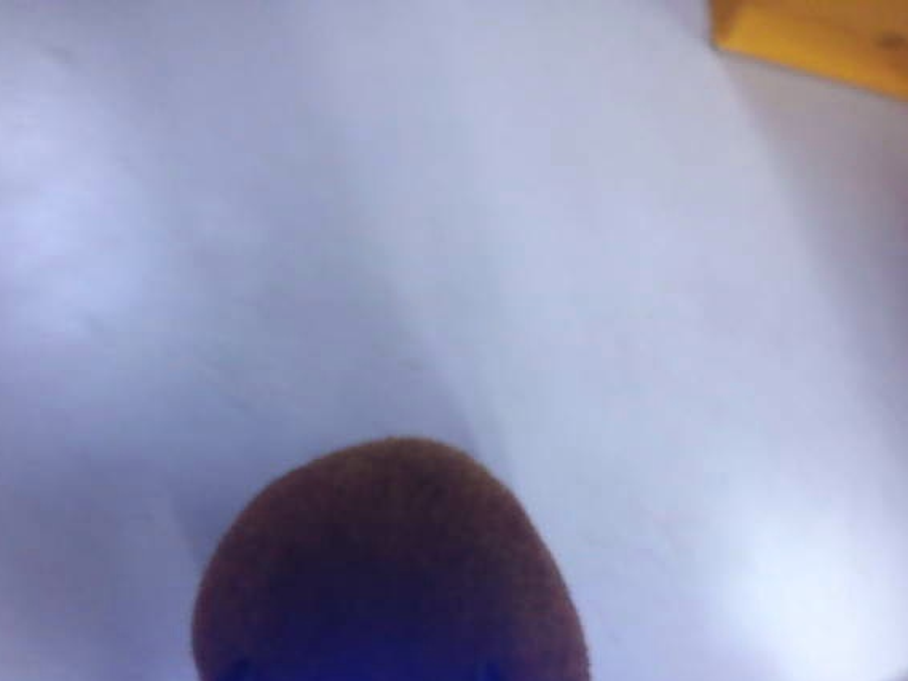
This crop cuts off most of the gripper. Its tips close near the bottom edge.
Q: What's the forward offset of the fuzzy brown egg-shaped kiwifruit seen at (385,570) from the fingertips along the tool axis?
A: 28 mm
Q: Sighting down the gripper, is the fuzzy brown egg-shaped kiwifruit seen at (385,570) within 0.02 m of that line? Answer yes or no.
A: yes
